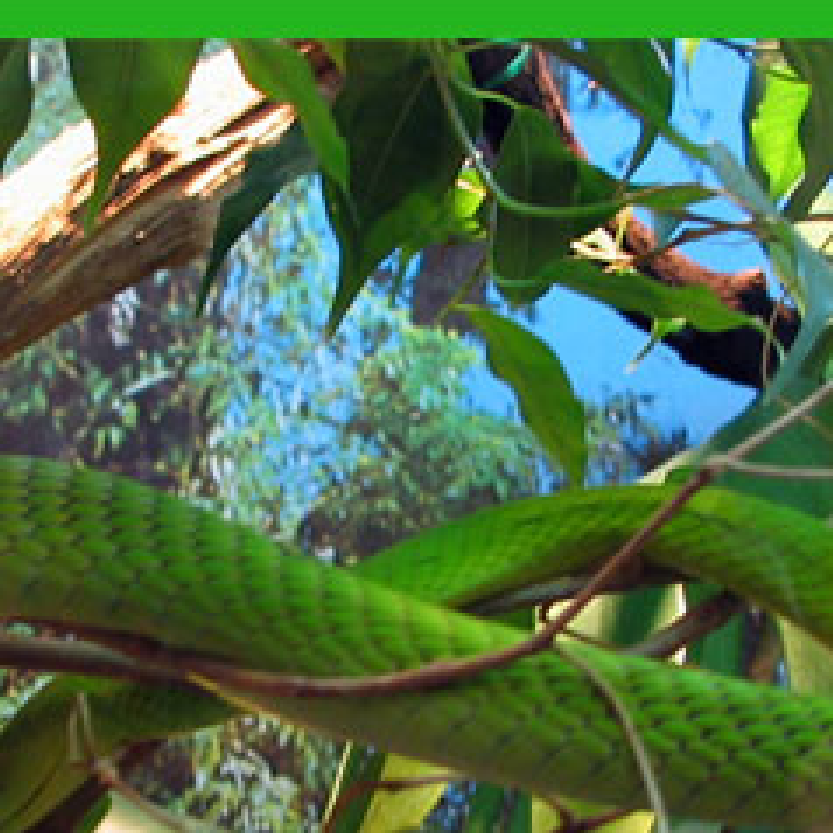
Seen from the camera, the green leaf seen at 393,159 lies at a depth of 53.0 cm.
